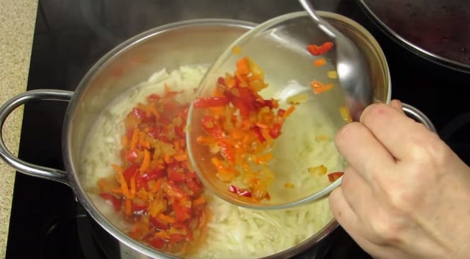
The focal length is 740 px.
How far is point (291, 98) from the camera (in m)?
0.691
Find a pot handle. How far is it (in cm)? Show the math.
Pixel: (418, 116)
Opposite edges: (402, 103), (436, 130)
Size in the image = √((436 - 402)² + (130 - 103)²) = 43 px
Actual size ≈ 3.6 cm
Distance from the camera = focal length × actual size / size in the image = 740 × 3.6 / 43 = 62.0 cm
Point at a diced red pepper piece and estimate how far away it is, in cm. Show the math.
Pixel: (210, 102)
Opposite edges: (193, 103), (228, 101)
Size in the image = √((228 - 193)² + (103 - 101)²) = 35 px
Actual size ≈ 3.0 cm
Distance from the camera = focal length × actual size / size in the image = 740 × 3.0 / 35 = 63.4 cm
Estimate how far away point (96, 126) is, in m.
0.696
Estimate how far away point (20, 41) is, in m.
0.749
